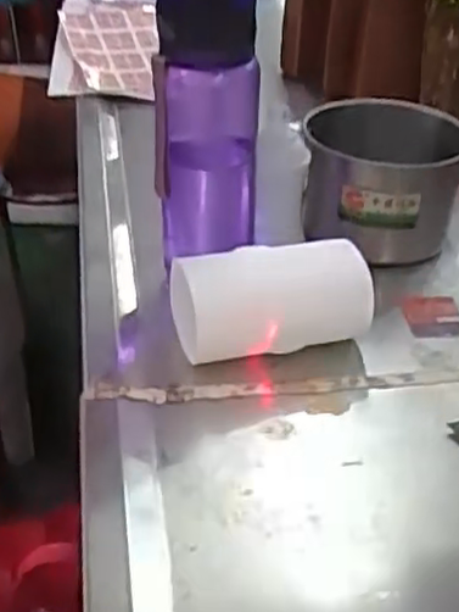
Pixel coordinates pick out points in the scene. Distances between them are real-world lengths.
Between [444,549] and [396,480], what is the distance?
52 millimetres

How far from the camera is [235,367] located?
0.58 m

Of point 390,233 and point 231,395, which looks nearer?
point 231,395

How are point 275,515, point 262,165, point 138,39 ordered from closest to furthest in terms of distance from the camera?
point 275,515
point 262,165
point 138,39

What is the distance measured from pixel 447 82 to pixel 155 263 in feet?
1.53

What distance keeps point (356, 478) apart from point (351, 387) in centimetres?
8.7

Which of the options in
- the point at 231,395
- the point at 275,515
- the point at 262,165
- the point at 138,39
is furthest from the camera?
the point at 138,39

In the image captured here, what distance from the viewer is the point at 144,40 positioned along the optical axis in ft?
3.46

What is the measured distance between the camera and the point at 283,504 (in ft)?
1.53

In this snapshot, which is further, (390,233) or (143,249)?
(143,249)

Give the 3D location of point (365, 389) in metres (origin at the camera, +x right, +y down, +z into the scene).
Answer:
(0.094, 0.058, 0.566)

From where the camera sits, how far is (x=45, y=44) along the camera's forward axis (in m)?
2.68

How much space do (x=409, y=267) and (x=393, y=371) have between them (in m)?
0.15

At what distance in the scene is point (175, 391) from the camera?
0.55 metres

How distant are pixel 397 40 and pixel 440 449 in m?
0.59

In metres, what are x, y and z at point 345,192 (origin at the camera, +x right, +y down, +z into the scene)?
(0.092, -0.089, 0.673)

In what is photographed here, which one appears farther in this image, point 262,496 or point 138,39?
point 138,39

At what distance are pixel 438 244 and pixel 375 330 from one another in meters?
0.12

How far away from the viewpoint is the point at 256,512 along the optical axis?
1.513 ft

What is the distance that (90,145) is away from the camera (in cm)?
105.1

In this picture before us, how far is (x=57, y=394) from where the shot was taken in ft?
5.85

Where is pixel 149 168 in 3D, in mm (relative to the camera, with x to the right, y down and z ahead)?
(-98, -165, 1054)

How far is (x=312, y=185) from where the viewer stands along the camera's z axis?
2.256 ft
